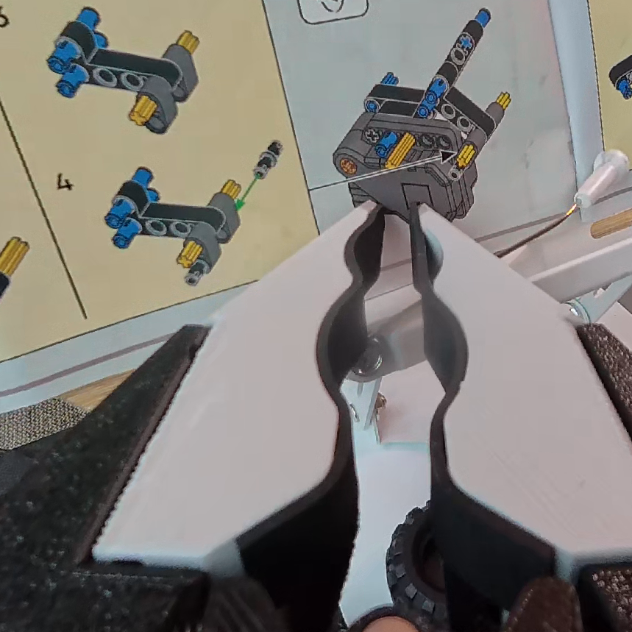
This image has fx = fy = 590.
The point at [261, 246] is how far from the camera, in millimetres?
142
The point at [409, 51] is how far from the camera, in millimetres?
138
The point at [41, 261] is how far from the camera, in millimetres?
133
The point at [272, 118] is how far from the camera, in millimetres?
135
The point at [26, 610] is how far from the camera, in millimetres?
66
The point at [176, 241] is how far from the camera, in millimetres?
138
